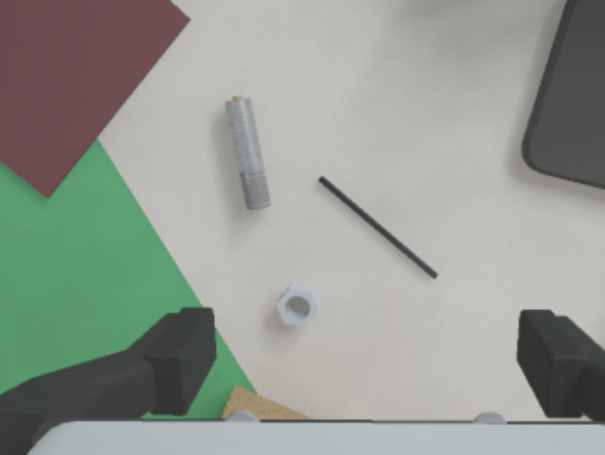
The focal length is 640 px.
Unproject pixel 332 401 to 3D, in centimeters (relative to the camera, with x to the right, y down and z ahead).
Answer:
(1.4, 8.1, 29.4)

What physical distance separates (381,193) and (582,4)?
10.5 cm

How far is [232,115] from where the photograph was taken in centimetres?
25.9

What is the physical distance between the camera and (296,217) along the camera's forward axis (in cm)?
27.6

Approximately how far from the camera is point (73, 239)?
28.8 centimetres

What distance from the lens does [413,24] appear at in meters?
0.254

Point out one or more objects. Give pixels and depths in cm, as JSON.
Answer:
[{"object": "nut", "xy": [298, 317], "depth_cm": 28.1}, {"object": "battery", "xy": [247, 153], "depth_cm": 26.1}, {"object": "tile", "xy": [16, 19], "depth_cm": 26.7}]

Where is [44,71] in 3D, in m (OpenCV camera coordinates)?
(-0.101, -0.061, 0.270)

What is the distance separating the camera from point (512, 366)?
28.2 centimetres

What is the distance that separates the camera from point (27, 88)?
0.893ft

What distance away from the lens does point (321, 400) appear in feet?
0.966

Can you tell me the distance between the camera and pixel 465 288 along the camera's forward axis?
0.906 feet
